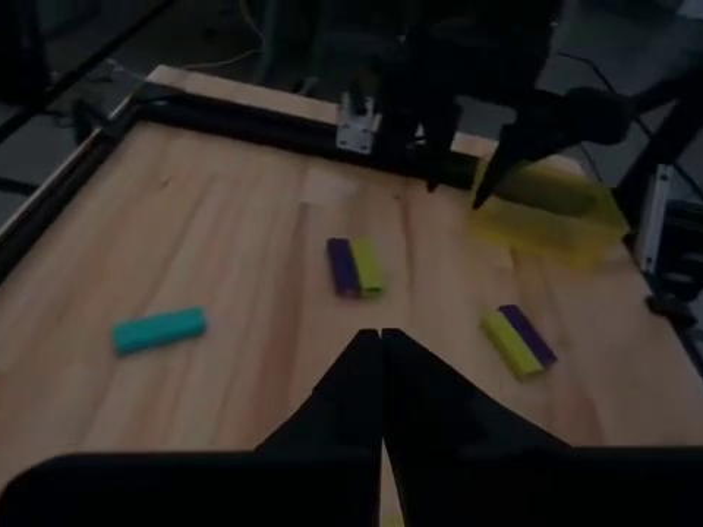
1. Compute the depth of the spot at (117, 232) in camera coordinates.
[a] 1.70 m
[b] 0.92 m
[c] 0.49 m
[c]
2. The spot at (186, 395) nearer to the lens than the spot at (699, 174)?
[a] Yes
[b] No
[a]
3. what is distance of the spot at (350, 43) to the camera
[a] 1.51 m
[b] 2.74 m
[c] 0.83 m
[b]
